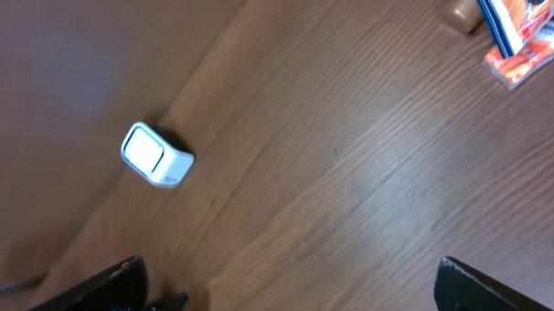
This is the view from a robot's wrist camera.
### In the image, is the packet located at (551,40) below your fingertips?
No.

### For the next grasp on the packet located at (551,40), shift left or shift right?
Right.

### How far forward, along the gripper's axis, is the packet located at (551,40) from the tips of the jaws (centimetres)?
30.0 centimetres.

